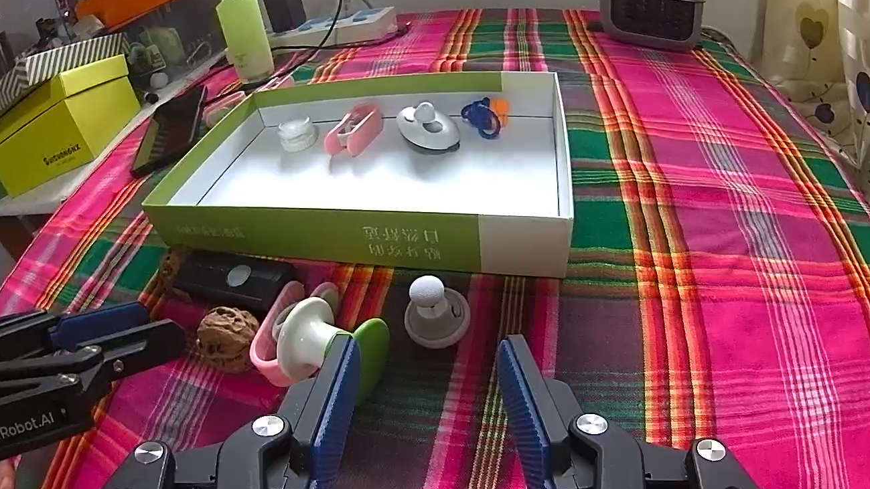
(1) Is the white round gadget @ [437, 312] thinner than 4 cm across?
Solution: Yes.
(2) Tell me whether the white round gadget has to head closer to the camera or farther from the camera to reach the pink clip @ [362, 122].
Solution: Farther.
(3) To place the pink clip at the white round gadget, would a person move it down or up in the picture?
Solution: Down.
